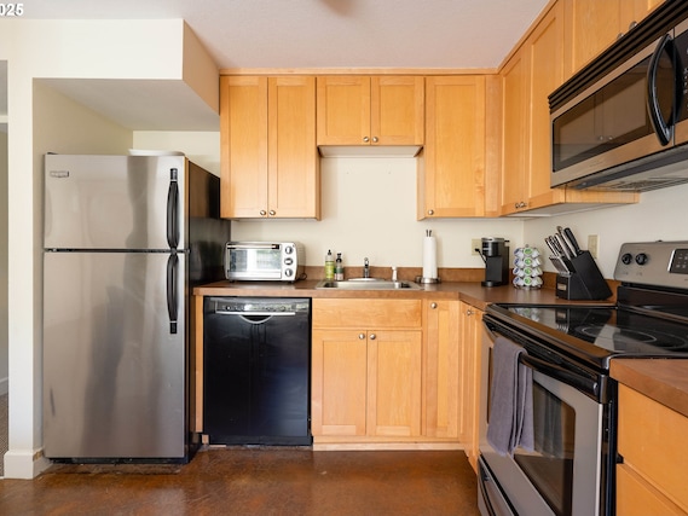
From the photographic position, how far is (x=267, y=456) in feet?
6.69

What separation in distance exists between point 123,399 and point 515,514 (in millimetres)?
1948

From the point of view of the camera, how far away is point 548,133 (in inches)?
63.7

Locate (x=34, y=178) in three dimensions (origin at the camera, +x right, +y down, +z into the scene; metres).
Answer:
(-1.65, -0.43, 1.91)

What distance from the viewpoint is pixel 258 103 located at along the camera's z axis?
91.4 inches

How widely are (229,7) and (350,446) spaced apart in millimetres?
2470

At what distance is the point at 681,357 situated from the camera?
76 centimetres

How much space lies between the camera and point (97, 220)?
1925 mm

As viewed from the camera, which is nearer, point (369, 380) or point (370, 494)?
point (370, 494)

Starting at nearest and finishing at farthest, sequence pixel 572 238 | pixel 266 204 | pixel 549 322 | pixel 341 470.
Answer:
pixel 549 322 → pixel 572 238 → pixel 341 470 → pixel 266 204

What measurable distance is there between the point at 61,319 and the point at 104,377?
39cm

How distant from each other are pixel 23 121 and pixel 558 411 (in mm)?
2760

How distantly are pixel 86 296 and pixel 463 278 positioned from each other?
7.84ft

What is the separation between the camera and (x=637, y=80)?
0.98m

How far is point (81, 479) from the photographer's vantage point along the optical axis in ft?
6.16

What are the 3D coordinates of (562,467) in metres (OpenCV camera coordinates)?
(0.61, 0.58, 0.94)

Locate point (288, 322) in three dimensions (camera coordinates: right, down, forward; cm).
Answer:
(-32, 37, 204)

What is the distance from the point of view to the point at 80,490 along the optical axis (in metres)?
1.79

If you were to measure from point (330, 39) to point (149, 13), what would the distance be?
95 centimetres

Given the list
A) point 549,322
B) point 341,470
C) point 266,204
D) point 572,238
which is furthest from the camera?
point 266,204

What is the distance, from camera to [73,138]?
7.16 feet

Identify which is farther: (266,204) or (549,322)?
(266,204)

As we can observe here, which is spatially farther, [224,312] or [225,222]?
[225,222]
